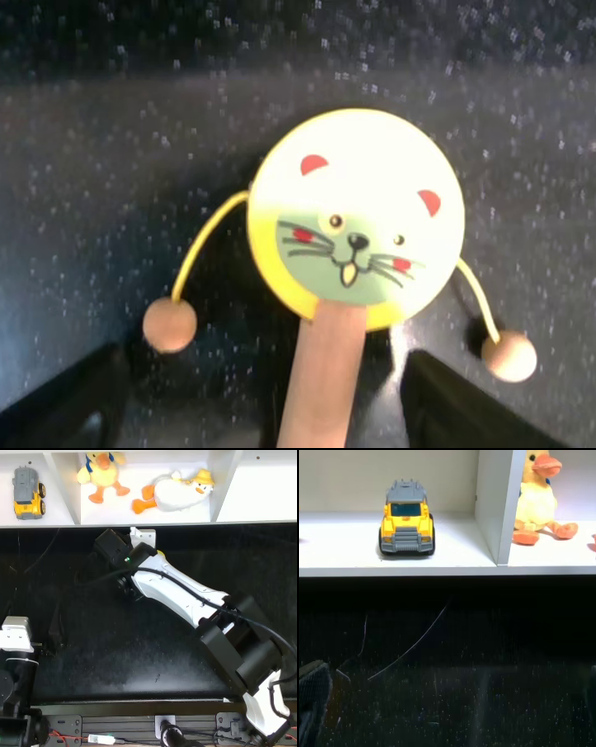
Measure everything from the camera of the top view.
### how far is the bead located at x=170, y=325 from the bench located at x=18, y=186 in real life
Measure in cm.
Around 4.8 centimetres.

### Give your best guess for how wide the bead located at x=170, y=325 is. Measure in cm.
Approximately 1.2 centimetres.

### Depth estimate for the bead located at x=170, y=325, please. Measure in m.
The depth is 0.091 metres.

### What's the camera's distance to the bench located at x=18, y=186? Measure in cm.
Looks like 9.4 centimetres.

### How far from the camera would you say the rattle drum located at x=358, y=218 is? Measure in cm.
Looks like 8.4 centimetres.

